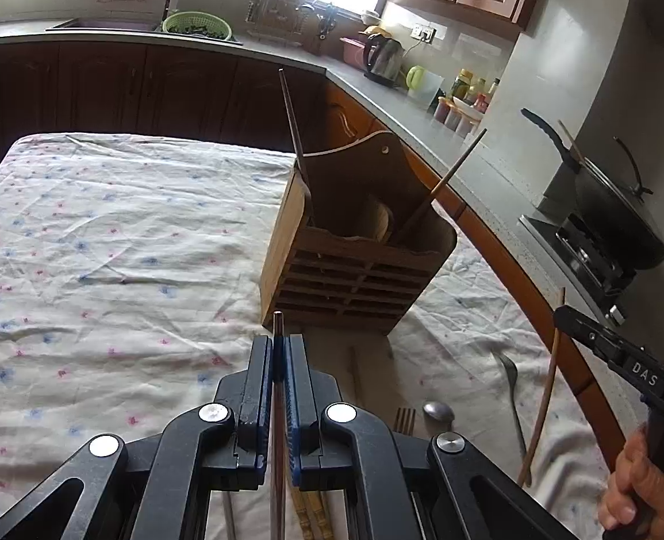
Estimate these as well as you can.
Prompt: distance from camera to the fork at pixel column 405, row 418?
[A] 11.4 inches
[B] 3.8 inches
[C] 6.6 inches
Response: A

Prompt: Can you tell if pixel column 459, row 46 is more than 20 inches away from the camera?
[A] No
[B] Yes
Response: B

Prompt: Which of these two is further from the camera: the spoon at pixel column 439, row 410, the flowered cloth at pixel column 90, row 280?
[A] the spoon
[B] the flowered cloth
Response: A

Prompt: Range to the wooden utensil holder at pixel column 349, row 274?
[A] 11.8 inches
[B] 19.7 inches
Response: A

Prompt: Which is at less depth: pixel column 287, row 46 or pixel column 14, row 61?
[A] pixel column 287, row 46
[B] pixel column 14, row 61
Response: B

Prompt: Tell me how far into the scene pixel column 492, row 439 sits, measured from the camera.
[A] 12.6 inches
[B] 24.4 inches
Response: A

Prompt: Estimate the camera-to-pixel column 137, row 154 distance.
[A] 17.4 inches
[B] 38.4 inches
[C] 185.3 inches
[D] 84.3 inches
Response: A

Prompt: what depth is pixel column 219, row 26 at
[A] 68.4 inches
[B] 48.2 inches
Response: B

